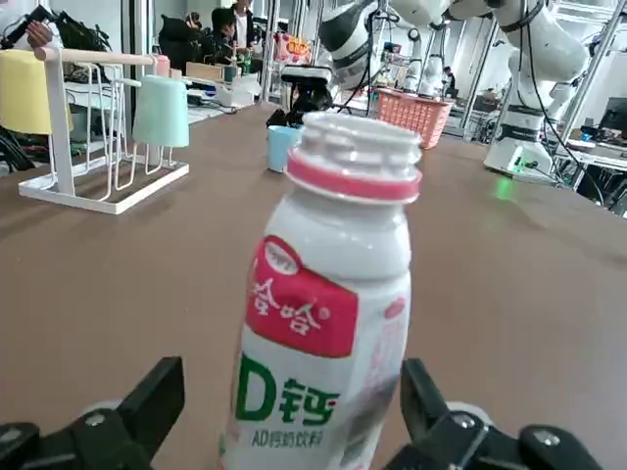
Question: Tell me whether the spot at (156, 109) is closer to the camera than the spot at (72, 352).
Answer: Nope.

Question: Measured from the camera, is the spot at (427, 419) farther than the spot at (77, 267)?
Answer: Nope.

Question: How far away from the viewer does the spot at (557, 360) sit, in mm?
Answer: 354 millimetres, roughly.

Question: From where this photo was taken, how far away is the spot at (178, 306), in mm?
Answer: Maybe 333 millimetres.

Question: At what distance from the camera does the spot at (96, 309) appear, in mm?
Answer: Roughly 311 millimetres from the viewpoint.

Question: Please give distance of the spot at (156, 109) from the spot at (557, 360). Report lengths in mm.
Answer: My estimate is 539 millimetres.

